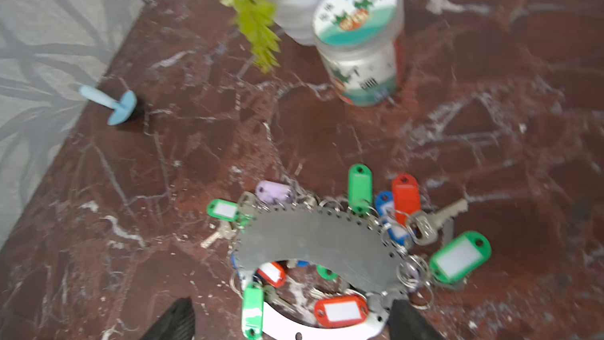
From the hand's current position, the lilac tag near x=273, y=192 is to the left.
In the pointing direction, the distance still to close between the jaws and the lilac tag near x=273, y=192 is 0.200 meters.
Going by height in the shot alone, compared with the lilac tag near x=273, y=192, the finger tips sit lower.
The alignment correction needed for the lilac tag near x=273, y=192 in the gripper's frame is 0.012 meters to the left and 0.087 meters down.
